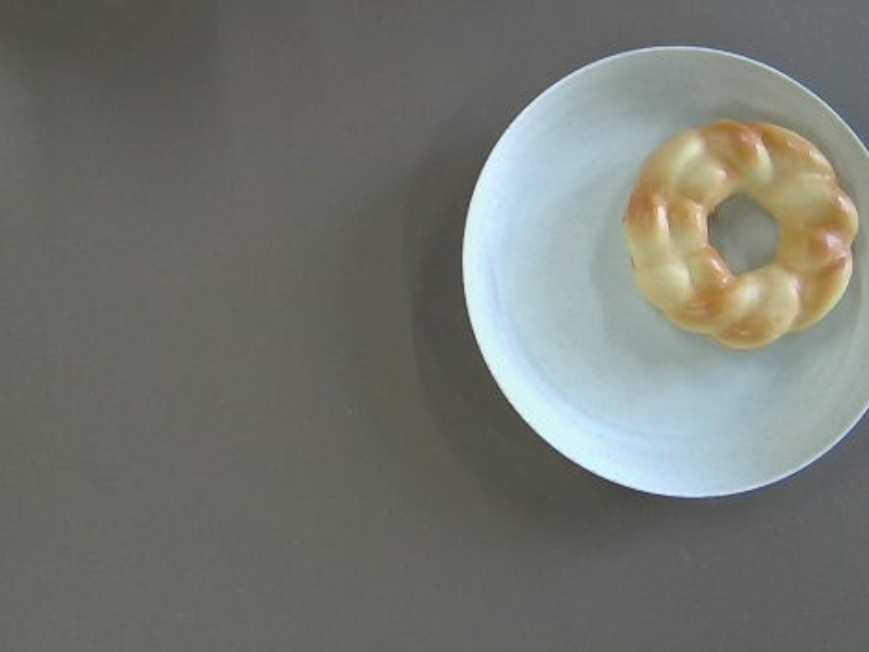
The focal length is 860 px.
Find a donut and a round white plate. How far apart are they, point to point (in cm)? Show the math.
Donut: pixel (721, 160), depth ≈ 37.8 cm
Round white plate: pixel (663, 411), depth ≈ 38.1 cm
Gap across the image ≈ 11.3 cm
Depth gap = 38.1 − 37.8 = 0.3 cm
Distance = √(gap across the image² + depth gap²) = √(11.3² + 0.3²) = 11.3 cm
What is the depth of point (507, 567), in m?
0.376
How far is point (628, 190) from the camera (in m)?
0.394
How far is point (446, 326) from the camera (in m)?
0.387
